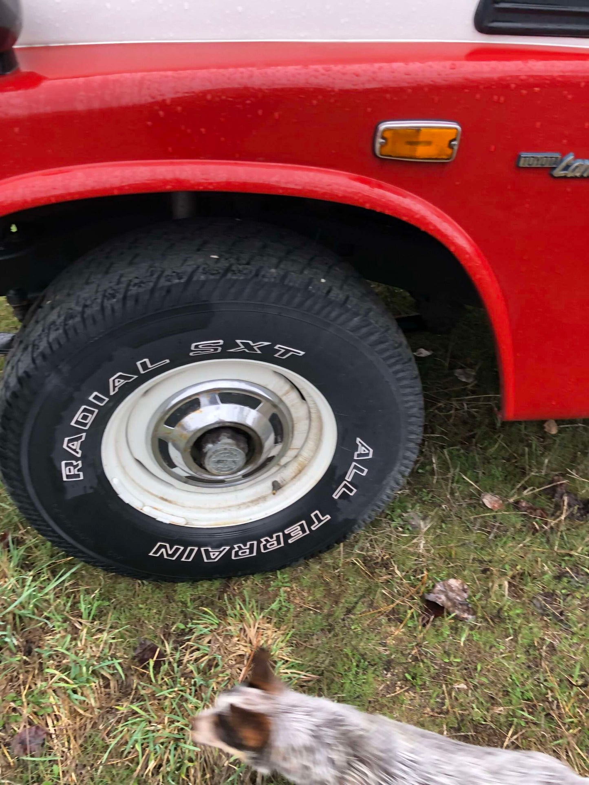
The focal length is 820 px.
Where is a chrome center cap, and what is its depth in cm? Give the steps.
Position in the image: (221, 432)
Edges: (150, 443), (291, 421)
Apparent size = √((291 - 150)² + (443 - 421)²) = 143 px
Real size ≈ 26.0 cm
Distance = focal length × real size / apparent size = 820 × 26.0 / 143 = 149.1 cm
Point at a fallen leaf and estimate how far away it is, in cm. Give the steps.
Position in the image: (451, 598)
Edges: (435, 585), (473, 616)
Apparent size = √((473 - 435)² + (616 - 585)²) = 49 px
Real size ≈ 9.8 cm
Distance = focal length × real size / apparent size = 820 × 9.8 / 49 = 164.0 cm
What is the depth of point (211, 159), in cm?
117.0
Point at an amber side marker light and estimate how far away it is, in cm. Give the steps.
Position in the image: (417, 140)
Edges: (374, 140), (459, 139)
Apparent size = √((459 - 374)² + (140 - 139)²) = 85 px
Real size ≈ 12.2 cm
Distance = focal length × real size / apparent size = 820 × 12.2 / 85 = 117.7 cm
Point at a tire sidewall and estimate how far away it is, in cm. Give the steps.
Position in the image: (177, 347)
Edges: (23, 466), (404, 410)
Apparent size = √((404 - 23)² + (466 - 410)²) = 385 px
Real size ≈ 66.5 cm
Distance = focal length × real size / apparent size = 820 × 66.5 / 385 = 141.6 cm
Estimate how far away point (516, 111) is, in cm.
116.5
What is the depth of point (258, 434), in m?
1.492
